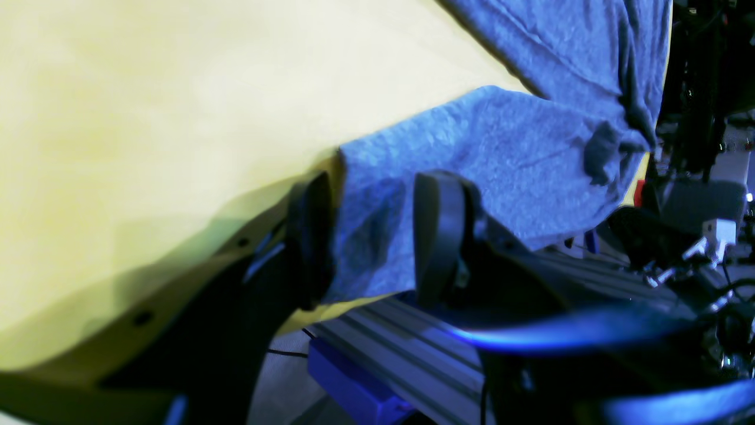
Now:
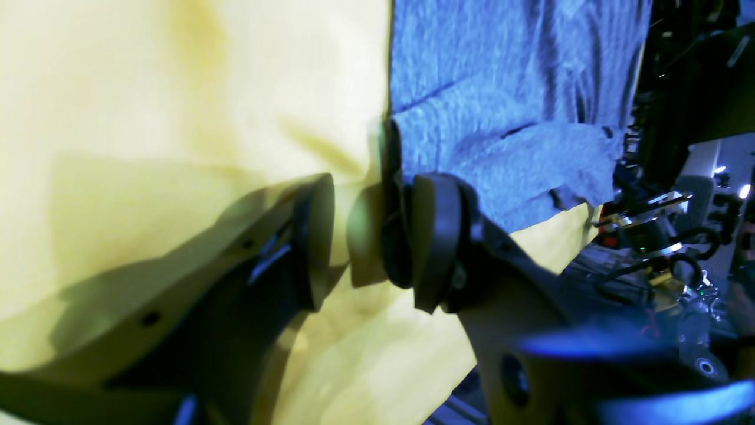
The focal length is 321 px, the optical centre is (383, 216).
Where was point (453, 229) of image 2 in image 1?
moved
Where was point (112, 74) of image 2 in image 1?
out of view
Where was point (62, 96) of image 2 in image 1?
out of view
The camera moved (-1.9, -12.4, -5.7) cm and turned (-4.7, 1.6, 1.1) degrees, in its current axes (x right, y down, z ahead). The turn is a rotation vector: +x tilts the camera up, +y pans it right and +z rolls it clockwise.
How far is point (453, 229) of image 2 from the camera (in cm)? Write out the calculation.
Match in image 1: it moved, so can't triangulate
Depth: about 8.8 cm
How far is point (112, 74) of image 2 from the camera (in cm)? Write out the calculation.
Match in image 1: out of view, so can't triangulate
Depth: about 7.1 cm
